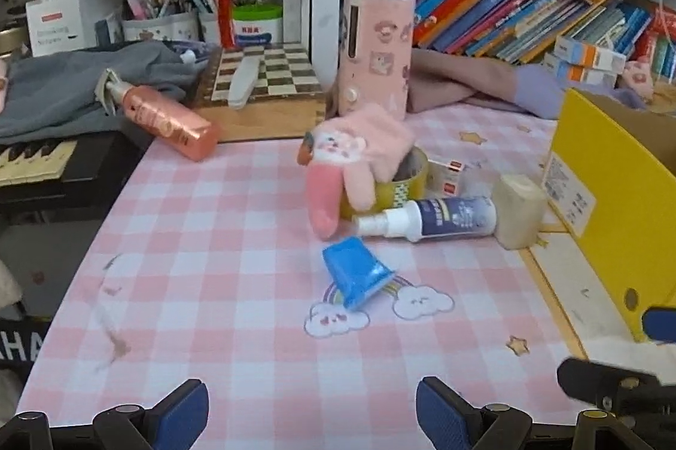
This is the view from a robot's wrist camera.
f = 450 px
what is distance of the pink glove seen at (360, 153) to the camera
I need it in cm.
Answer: 35.7cm
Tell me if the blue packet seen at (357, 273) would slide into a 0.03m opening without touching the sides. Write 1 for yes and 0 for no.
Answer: 0
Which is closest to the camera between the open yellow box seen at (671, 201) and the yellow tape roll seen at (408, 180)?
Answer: The open yellow box
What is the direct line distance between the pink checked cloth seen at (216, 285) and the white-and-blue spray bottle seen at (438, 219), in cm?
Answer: 17.0cm
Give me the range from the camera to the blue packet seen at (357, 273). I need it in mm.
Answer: 293mm
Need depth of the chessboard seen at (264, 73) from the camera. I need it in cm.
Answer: 51.5cm
